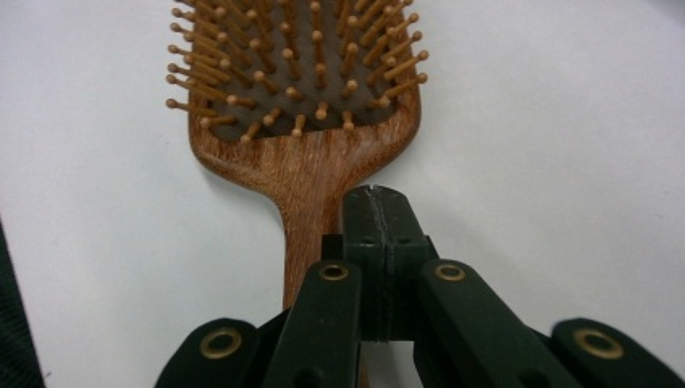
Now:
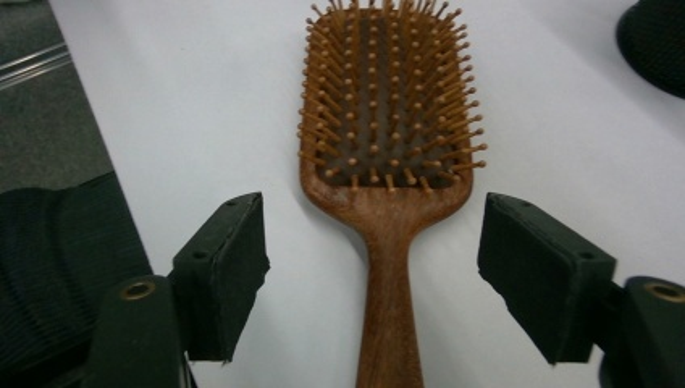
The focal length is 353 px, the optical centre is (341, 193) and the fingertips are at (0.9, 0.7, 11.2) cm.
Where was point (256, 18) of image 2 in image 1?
out of view
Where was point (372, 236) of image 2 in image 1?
[285, 201]
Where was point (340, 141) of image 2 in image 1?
[229, 81]
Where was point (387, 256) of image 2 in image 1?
[306, 225]
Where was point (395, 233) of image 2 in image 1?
[315, 192]
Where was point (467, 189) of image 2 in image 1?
[413, 119]
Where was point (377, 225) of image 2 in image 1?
[290, 185]
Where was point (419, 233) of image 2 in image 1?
[352, 187]
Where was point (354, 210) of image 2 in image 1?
[260, 170]
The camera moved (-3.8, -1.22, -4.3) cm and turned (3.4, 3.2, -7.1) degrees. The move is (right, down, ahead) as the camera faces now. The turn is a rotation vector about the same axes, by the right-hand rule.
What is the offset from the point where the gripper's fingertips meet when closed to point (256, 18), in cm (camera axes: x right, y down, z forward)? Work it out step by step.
In image 1: out of view, so can't triangulate
Depth by eye ≈ 22.3 cm
Right of the camera ≈ -5.5 cm
Down from the camera ≈ -11.2 cm
From the fingertips = (right, down, depth) - fingertips = (-5.5, -11.2, 22.3) - (0.9, 0.7, 11.2) = (-6.4, -11.9, 11.1) cm
Between the fingers? no
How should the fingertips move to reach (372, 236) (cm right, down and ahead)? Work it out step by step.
In image 1: (285, 201)
Lens distortion: small
Corrected for the turn = (285, 201) rotated by (-3.4, -3.2, 7.1) degrees = (263, 214)
Disparity in x = 263 - 372 = -109 px
Pixels from centre = 263 - 341 = -78 px
Depth = (focal length * move right - pixels from centre * move ahead) / disparity = (353 * (-3.8) - (-78) * (-4.3)) / (-109) = (-1341.4 - 335.4) / (-109) = -1676.8 / (-109) = 15.4 cm
Right of the camera = (x - centre x) * depth / focal length = (372 - 341) * 15.4 / 353 = 1.4 cm
Down from the camera = (y - centre y) * depth / focal length = (236 - 193) * 15.4 / 353 = 1.9 cm
From the fingertips = (right, down, depth) - fingertips = (1.4, 1.9, 15.4) - (0.9, 0.7, 11.2) = (0.5, 1.2, 4.2) cm
Between the fingers? no
